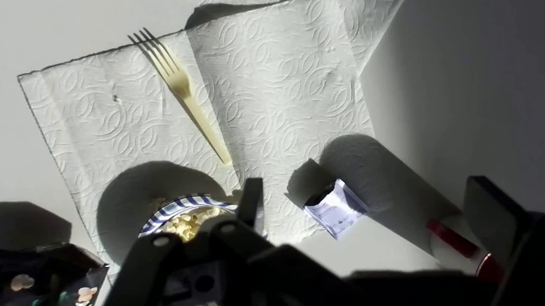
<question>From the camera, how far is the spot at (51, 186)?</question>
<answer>43.2 centimetres</answer>
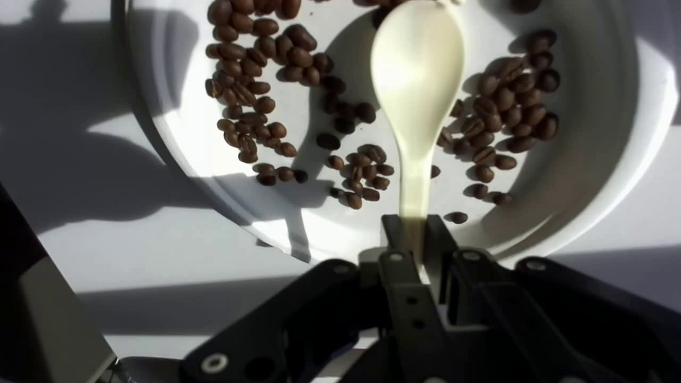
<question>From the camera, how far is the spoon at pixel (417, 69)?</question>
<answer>14.6 centimetres</answer>
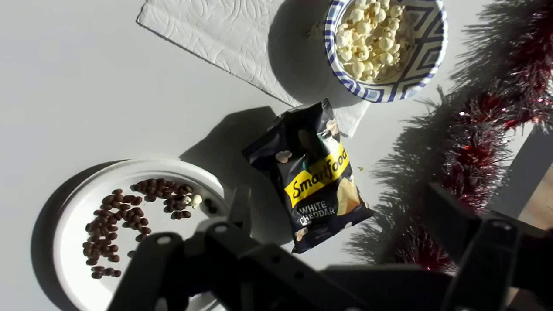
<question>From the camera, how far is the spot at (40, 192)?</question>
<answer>35.7 centimetres</answer>
